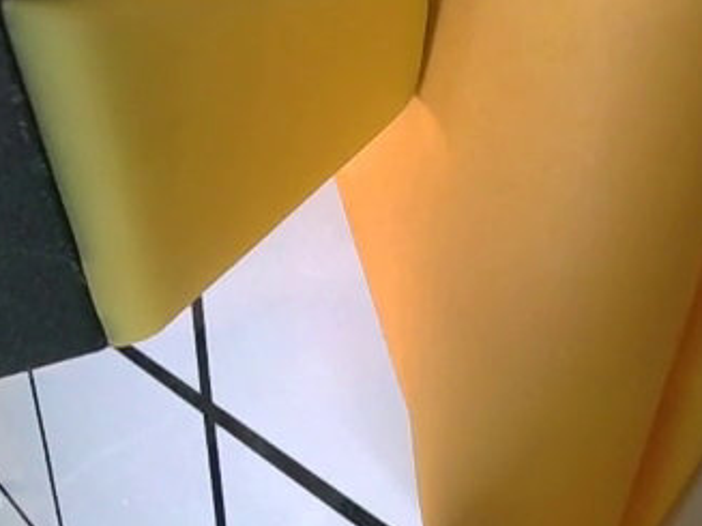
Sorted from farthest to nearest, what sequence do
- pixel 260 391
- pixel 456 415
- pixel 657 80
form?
pixel 260 391
pixel 456 415
pixel 657 80

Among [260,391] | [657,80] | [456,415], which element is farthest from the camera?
[260,391]

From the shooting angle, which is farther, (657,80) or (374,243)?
(374,243)

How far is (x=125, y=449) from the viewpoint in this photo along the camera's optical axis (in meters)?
0.188

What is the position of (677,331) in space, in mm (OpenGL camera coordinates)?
(27, -6, -69)

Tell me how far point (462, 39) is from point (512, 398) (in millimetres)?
34

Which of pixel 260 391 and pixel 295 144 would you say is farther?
pixel 260 391

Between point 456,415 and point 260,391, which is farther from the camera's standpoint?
point 260,391

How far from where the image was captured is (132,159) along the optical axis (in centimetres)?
6.4

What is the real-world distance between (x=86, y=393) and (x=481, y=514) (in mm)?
135

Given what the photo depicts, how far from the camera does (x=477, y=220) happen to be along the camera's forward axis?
8.1 centimetres

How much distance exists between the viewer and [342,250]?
10.6 cm

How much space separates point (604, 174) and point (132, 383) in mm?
130

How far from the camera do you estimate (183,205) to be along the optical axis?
2.78 inches

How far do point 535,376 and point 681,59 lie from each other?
32 mm

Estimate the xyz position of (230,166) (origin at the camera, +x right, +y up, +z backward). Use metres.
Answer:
(-0.010, 0.008, -0.072)

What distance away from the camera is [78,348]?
7.9 cm

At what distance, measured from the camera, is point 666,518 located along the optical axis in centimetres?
7.6

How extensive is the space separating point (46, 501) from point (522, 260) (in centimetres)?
22.2

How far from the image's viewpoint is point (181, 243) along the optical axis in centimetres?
7.3

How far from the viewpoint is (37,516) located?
27.3 centimetres

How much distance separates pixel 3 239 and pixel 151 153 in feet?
0.046

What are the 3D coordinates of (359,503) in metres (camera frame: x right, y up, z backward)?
(0.001, -0.034, -0.118)
